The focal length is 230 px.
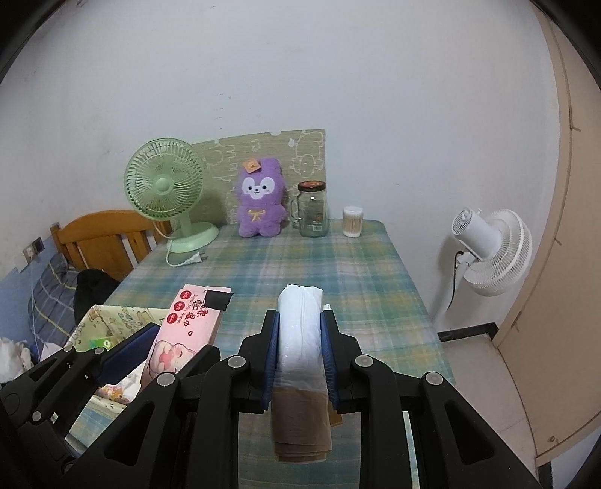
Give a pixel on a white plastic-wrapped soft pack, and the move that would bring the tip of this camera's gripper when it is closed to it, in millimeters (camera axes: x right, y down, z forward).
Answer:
(299, 331), offset (-1, -1, -19)

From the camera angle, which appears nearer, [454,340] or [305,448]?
[305,448]

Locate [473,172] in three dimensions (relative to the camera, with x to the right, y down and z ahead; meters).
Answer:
(0.597, -0.296, 0.583)

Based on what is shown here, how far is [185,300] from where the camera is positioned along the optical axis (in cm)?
14.6

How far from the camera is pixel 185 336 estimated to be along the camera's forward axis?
4.94 inches

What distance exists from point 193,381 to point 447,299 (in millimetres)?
870

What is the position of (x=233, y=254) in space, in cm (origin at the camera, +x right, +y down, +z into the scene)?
(-16.5, -1.2, 57.3)

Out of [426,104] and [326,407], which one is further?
[426,104]

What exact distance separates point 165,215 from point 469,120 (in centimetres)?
95.4

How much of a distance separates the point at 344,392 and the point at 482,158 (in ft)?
2.859

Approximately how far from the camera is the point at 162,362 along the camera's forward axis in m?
0.113

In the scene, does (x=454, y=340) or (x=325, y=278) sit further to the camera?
(x=454, y=340)

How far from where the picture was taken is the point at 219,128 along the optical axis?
57.9cm

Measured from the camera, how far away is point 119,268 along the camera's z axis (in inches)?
33.35

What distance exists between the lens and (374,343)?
1.050ft

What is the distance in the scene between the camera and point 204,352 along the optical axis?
108 mm

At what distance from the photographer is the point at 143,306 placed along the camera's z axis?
1.354 ft

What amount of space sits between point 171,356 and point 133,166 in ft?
1.714
